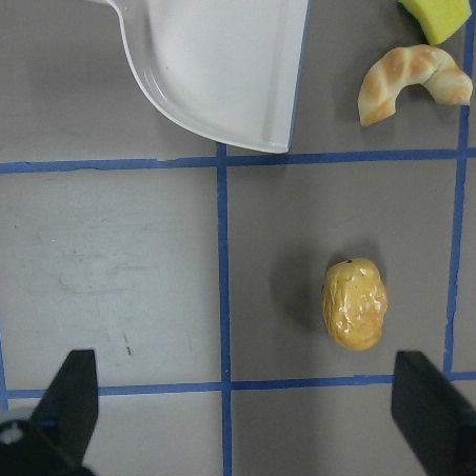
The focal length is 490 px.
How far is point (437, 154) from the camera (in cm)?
48.8
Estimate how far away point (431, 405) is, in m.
0.118
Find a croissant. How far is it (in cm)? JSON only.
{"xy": [427, 65], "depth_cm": 41.9}
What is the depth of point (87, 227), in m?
0.494
